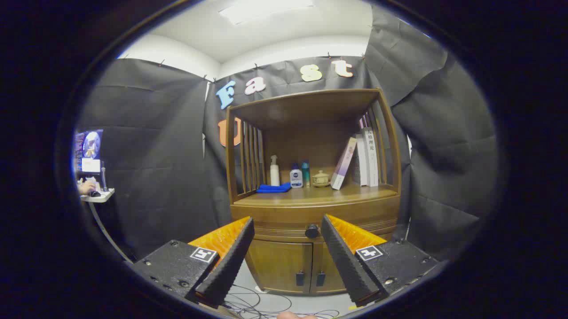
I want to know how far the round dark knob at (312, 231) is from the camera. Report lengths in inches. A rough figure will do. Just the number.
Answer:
13
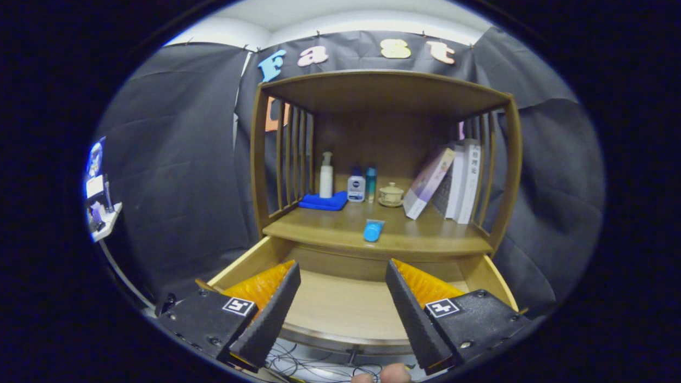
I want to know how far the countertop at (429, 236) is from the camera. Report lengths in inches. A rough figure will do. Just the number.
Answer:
14
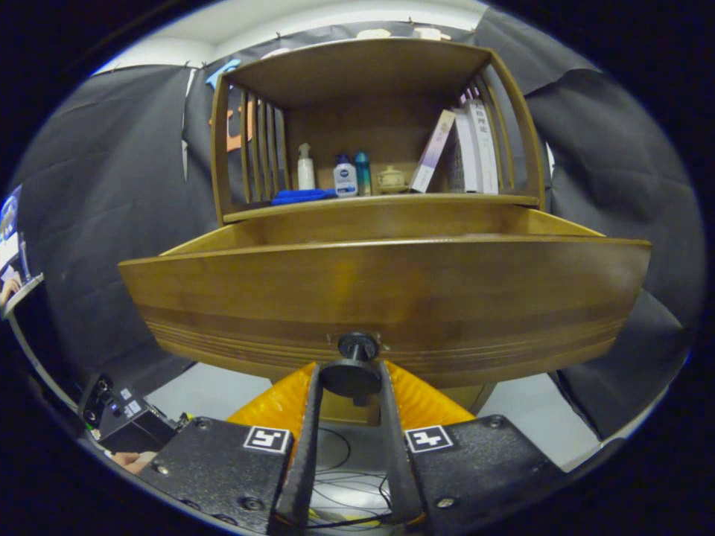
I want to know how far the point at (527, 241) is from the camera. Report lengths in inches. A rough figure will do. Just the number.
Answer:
5
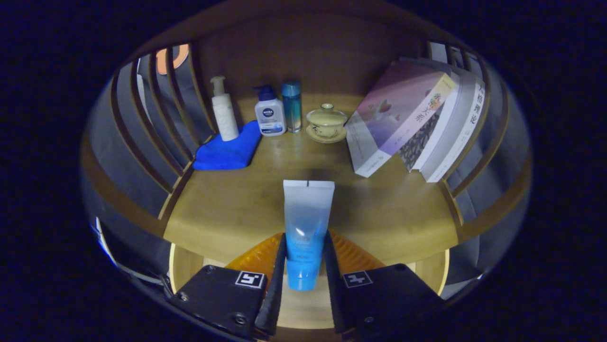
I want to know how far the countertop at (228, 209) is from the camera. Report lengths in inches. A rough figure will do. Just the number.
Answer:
8
